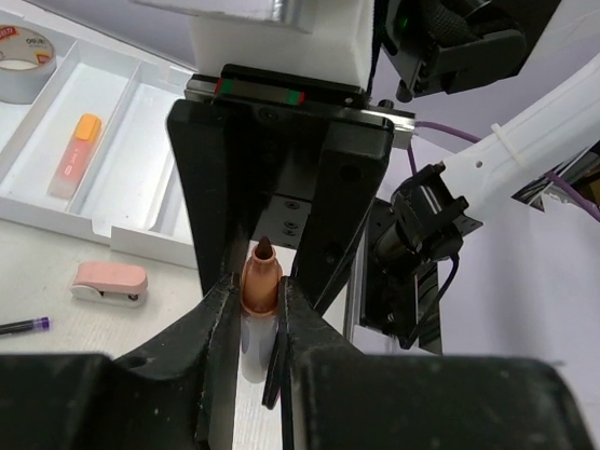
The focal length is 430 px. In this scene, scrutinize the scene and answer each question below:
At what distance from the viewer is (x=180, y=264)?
43.8 centimetres

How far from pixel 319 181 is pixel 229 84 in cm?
4.5

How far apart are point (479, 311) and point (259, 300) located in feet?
1.698

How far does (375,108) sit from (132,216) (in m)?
0.369

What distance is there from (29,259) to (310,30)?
374 mm

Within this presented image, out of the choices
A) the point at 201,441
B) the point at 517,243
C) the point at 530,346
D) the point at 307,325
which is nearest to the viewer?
the point at 201,441

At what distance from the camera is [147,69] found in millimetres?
561

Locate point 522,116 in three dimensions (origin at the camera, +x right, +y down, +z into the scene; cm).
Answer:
(20.0, -9.8, 39.2)

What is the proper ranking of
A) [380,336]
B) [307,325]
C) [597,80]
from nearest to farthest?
[307,325], [597,80], [380,336]

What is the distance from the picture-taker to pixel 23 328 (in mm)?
340

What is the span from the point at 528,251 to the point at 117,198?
2.024 feet

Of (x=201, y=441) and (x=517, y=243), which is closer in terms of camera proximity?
(x=201, y=441)

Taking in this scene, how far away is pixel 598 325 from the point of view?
0.654 metres

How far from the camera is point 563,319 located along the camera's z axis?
63.2 centimetres

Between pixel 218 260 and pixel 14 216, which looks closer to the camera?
pixel 218 260

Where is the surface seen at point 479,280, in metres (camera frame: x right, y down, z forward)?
(0.254, 0.078, 0.611)

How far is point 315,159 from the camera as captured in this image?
155mm

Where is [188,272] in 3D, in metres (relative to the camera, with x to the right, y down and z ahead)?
(-0.118, 0.050, 0.438)

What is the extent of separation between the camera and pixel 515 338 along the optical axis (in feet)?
1.880

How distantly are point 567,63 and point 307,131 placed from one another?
663 mm

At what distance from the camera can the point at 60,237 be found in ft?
1.328

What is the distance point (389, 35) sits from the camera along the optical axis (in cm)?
23.1

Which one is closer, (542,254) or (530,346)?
(530,346)
